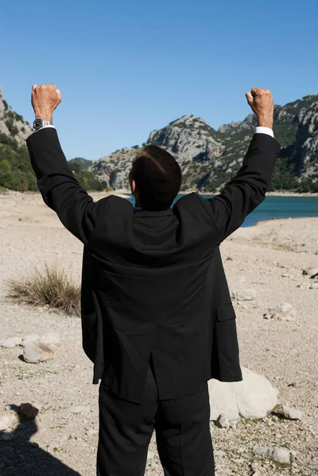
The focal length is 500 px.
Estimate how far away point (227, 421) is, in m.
4.156
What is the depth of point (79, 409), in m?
4.293
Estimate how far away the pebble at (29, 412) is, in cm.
407.8
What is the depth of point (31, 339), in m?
5.945
